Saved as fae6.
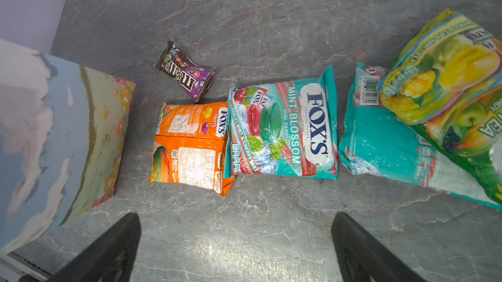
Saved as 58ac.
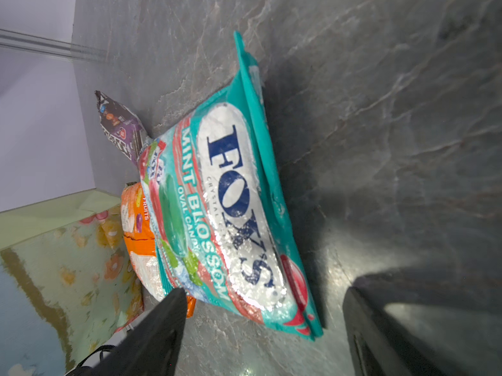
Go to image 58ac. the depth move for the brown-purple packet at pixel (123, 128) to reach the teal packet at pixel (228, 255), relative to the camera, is closer
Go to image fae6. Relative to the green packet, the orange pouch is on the left in the image.
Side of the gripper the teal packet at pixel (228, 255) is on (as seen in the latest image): left
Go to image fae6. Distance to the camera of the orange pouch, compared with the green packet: farther.
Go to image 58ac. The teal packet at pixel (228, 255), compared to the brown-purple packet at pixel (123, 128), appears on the right side in the image.
